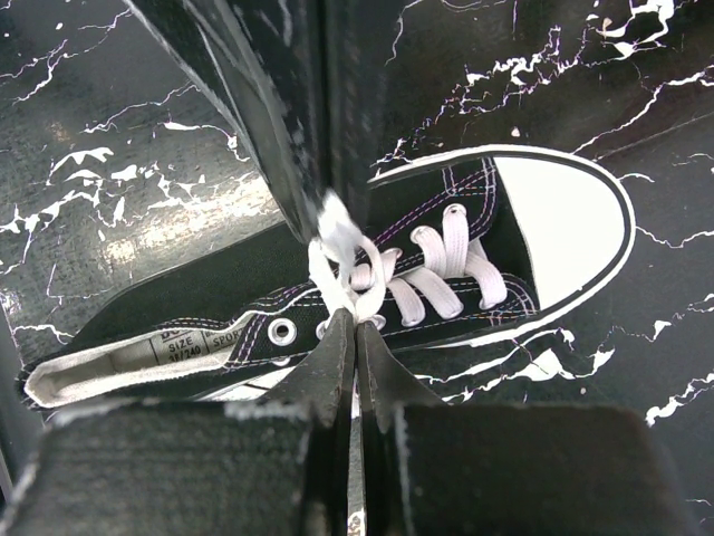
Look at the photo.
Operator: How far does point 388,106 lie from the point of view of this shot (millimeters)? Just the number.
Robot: 231
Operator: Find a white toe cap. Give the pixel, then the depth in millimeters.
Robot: 558,218, 181 mm
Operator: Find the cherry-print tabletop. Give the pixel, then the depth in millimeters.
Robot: can't see any cherry-print tabletop
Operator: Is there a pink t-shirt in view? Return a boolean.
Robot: false
